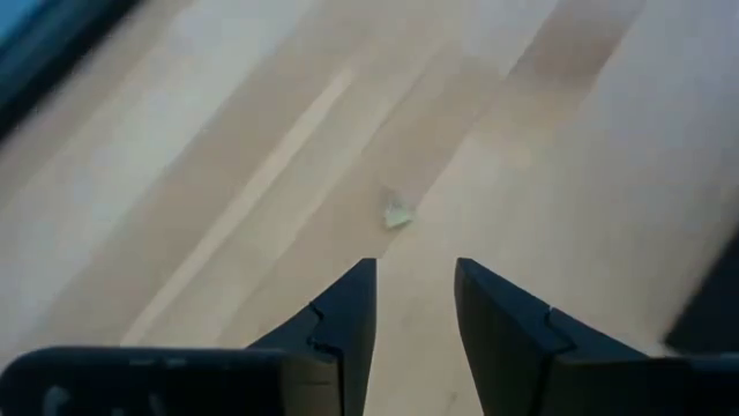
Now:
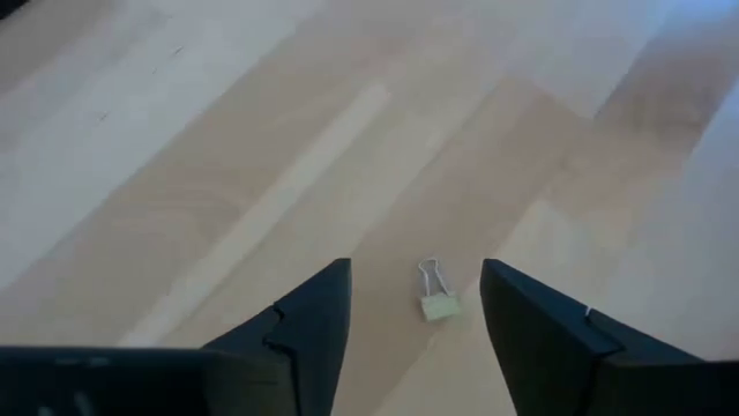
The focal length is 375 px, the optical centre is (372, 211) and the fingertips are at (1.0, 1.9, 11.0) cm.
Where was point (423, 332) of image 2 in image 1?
[384, 240]
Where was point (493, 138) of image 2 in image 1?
[430, 99]
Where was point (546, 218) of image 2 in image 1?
[471, 153]
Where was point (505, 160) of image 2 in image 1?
[439, 114]
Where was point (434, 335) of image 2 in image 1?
[393, 241]
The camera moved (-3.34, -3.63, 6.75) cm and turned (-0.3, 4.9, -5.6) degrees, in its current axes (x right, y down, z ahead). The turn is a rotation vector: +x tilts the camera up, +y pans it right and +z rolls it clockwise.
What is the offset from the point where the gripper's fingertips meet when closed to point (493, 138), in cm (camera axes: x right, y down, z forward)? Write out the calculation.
Same point in image 1: (430, 99)
Lens distortion: small
Corrected for the turn = (430, 99) rotated by (0.3, -4.9, 5.6) degrees = (408, 103)
Parallax in x = 408 − 493 = -85 px
Pixels from centre = 408 − 372 = 36 px
Depth = (focal length × move right − pixels from centre × move ahead) / parallax = (375 × (-3.34) − 36 × 6.75) / (-85) = (-1252.5 − 243) / (-85) = -1495.5 / (-85) = 17.6 cm
Right of the camera = (x − centre x) × depth / focal length = (493 − 372) × 17.6 / 375 = 5.7 cm
Down from the camera = (y − centre y) × depth / focal length = (138 − 211) × 17.6 / 375 = -3.4 cm
From the fingertips = (right, down, depth) − fingertips = (5.7, -3.4, 17.6) − (1.0, 1.9, 11.0) = (4.7, -5.3, 6.6) cm
Between the fingers? no
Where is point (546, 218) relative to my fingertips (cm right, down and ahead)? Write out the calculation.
Same point in image 1: (471, 153)
Lens distortion: small
Corrected for the turn = (471, 153) rotated by (0.3, -4.9, 5.6) degrees = (443, 160)
Parallax in x = 443 − 546 = -103 px
Pixels from centre = 443 − 372 = 71 px
Depth = (focal length × move right − pixels from centre × move ahead) / parallax = (375 × (-3.34) − 71 × 6.75) / (-103) = (-1252.5 − 479.25) / (-103) = -1731.75 / (-103) = 16.8 cm
Right of the camera = (x − centre x) × depth / focal length = (546 − 372) × 16.8 / 375 = 7.8 cm
Down from the camera = (y − centre y) × depth / focal length = (218 − 211) × 16.8 / 375 = 0.3 cm
From the fingertips = (right, down, depth) − fingertips = (7.8, 0.3, 16.8) − (1.0, 1.9, 11.0) = (6.8, -1.6, 5.8) cm
Between the fingers? no
